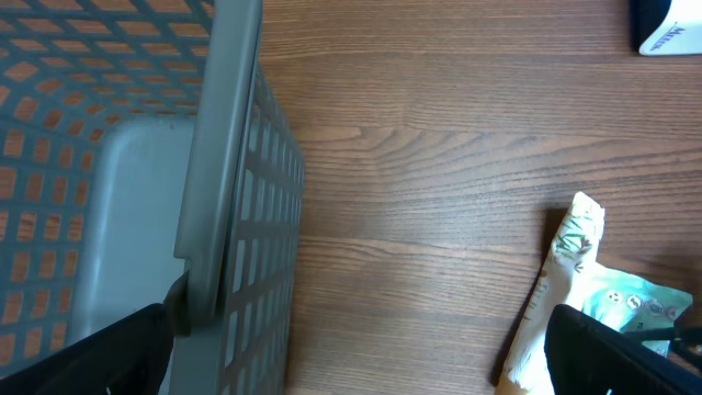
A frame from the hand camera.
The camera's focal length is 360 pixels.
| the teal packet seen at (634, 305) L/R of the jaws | right |
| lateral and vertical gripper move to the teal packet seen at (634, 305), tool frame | 255 millimeters to the right / 155 millimeters down |
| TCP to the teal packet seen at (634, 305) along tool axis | 174 millimeters |
